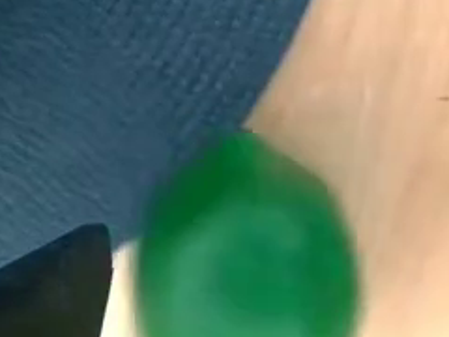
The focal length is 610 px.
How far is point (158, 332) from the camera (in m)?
0.160
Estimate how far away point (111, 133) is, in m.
0.197
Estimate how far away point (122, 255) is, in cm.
20.6
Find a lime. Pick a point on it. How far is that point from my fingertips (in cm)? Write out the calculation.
Where the fingertips would meet: at (313, 252), depth ≈ 11.0 cm
Lime: at (247, 281), depth ≈ 15.5 cm
Forward = object depth - fingertip depth = 15.5 - 11.0 = 4.5 cm
Right of the fingertips ≈ -1.3 cm
Down from the fingertips ≈ 1.5 cm
Total distance = √(forward² + right² + down²) = √(4.5² + (-1.3)² + 1.5²) = 4.9 cm
